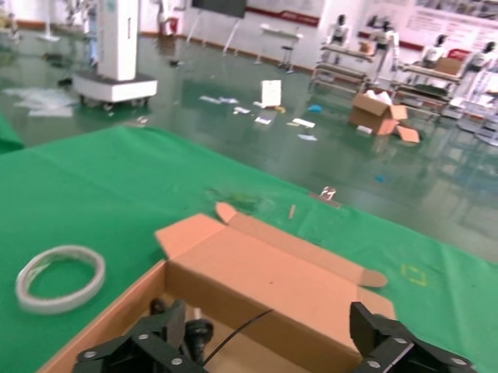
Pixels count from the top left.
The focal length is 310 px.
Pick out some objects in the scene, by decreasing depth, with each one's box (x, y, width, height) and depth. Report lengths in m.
humanoid robot: [322, 15, 27, 49], 6.017 m
humanoid robot: [370, 20, 29, 63], 5.733 m
humanoid robot: [413, 35, 34, 49], 5.600 m
humanoid robot: [461, 41, 35, 59], 5.414 m
blue plastic piece: [308, 105, 14, 8], 4.579 m
white paper: [261, 80, 21, 27], 3.779 m
open cardboard box: [349, 93, 60, 42], 3.682 m
white robot base: [72, 71, 86, 39], 2.607 m
open cardboard box: [40, 203, 355, 170], 0.404 m
white tape roll: [16, 246, 89, 69], 0.323 m
black power plug: [184, 309, 30, 55], 0.314 m

